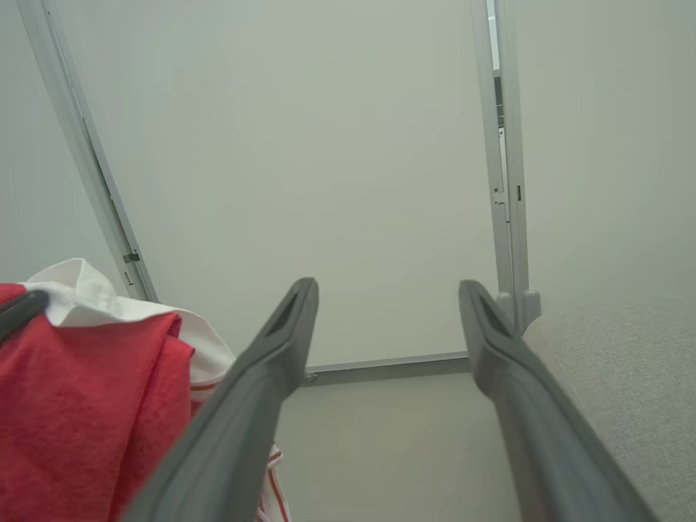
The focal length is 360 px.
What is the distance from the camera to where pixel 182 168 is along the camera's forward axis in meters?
0.935

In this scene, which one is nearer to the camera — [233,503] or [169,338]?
[233,503]

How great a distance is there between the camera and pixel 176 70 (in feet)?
2.824

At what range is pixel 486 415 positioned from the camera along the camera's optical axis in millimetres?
805

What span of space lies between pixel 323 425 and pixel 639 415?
0.747 metres

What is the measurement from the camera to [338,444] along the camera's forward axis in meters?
0.844

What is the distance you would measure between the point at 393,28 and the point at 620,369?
29.84 inches

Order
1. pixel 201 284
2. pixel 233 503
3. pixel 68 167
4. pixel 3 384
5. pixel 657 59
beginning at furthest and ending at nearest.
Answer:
pixel 201 284 > pixel 68 167 > pixel 657 59 > pixel 3 384 > pixel 233 503

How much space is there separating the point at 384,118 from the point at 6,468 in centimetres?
80.6

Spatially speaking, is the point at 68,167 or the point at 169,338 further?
the point at 68,167

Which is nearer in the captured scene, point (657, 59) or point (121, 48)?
point (657, 59)

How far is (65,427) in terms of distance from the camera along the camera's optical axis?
17.9 cm

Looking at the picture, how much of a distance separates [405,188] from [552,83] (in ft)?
1.254

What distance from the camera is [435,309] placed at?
923 mm

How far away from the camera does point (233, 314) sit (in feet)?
3.417

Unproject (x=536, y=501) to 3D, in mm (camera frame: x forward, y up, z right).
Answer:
(57, -41, 32)

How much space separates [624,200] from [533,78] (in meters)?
0.344

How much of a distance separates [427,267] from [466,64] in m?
0.469

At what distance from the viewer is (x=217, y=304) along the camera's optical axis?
1042 mm

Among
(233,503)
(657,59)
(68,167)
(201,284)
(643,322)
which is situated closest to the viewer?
(233,503)

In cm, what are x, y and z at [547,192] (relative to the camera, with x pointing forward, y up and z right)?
(78.1, 15.8, 45.8)

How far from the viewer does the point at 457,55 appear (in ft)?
2.432

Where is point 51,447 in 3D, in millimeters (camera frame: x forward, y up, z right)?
(175, -90, -143)
